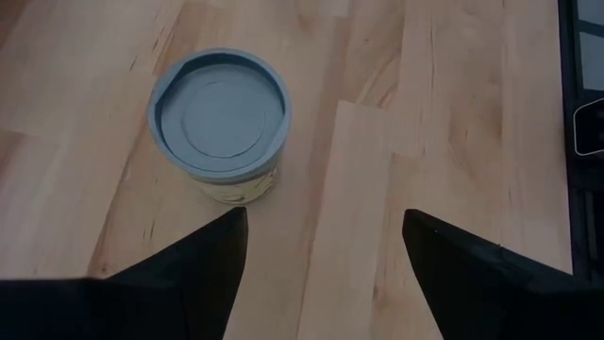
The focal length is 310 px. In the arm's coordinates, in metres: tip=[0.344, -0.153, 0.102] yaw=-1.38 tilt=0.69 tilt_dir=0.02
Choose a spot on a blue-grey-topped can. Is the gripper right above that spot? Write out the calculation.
Blue-grey-topped can: at (219, 119)
Spot straight below the gripper: (297, 251)
Error right in the image ≈ -0.048 m
Error up in the image ≈ 0.055 m
Image right, in the arm's axes = (cos(yaw), sin(yaw)) = (cos(-1.38), sin(-1.38)) = (0.190, -0.982)
Image up, in the arm's axes = (-sin(yaw), cos(yaw)) = (0.982, 0.190)
Move = error right × image right + error up × image up = -0.048 × (0.190, -0.982) + 0.055 × (0.982, 0.190) = (0.045, 0.058) m
Target = tip + move = (0.344, -0.153) + (0.045, 0.058) = (0.389, -0.095) m
Length of the move = √(0.045² + 0.058²) = 0.073 m
Lined up (within 0.02 m)? 0.073 ≥ 0.02, so no
